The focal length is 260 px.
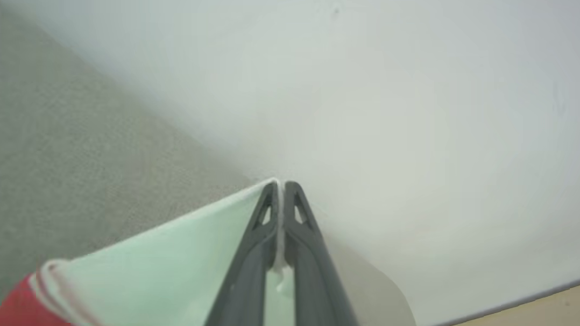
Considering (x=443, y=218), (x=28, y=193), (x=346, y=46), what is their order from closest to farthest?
(x=28, y=193)
(x=346, y=46)
(x=443, y=218)

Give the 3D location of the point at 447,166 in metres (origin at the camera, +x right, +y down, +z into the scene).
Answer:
(0.361, 0.009, 0.607)

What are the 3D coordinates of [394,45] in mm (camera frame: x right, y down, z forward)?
(171, -193, 446)

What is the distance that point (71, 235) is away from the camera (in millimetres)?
193

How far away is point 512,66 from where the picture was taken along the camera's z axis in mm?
483

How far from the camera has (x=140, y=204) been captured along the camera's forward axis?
0.879 ft

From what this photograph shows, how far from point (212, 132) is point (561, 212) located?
100.5 centimetres

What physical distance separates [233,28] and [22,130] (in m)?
0.29

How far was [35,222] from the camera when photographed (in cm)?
17.9

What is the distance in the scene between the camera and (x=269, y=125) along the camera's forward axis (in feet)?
1.61

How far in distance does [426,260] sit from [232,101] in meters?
0.77

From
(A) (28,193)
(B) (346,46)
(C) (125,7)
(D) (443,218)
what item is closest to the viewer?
(A) (28,193)

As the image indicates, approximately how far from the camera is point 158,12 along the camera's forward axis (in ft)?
1.22

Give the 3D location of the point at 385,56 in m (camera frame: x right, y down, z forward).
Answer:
(0.160, -0.178, 0.454)

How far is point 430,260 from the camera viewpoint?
0.82 metres

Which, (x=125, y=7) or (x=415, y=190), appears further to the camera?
(x=415, y=190)

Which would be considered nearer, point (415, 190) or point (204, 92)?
point (204, 92)

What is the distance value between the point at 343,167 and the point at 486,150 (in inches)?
12.77

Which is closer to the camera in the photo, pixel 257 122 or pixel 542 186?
pixel 257 122

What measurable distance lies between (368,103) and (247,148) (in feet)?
0.80

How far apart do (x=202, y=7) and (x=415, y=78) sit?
37.1 cm

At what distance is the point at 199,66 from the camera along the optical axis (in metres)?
0.42

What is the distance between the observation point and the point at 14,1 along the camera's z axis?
0.33 m
